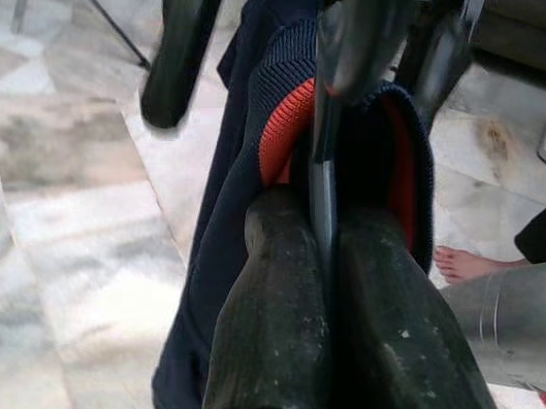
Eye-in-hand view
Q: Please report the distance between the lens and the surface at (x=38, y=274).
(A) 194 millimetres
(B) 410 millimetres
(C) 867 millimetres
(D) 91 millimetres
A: (C) 867 millimetres
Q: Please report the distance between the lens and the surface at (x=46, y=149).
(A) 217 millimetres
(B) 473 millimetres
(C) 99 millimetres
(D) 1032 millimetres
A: (D) 1032 millimetres
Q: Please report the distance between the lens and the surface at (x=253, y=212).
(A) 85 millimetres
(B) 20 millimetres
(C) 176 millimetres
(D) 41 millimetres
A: (A) 85 millimetres
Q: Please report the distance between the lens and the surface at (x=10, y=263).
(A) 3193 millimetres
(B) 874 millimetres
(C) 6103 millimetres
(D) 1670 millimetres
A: (B) 874 millimetres
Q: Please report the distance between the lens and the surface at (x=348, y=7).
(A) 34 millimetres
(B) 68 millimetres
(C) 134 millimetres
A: (B) 68 millimetres
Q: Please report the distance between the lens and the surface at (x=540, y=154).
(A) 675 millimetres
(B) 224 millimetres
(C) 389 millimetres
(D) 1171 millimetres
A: (D) 1171 millimetres
